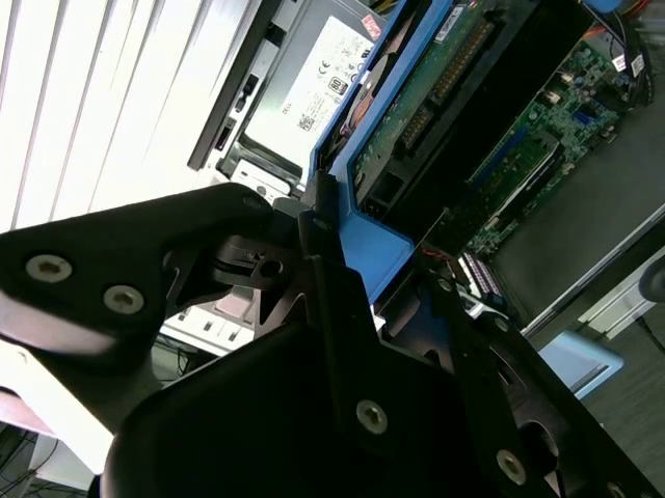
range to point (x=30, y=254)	6.7 centimeters.
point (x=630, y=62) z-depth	34.1 centimeters.
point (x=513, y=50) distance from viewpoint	11.1 centimeters.
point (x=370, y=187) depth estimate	13.2 centimeters.
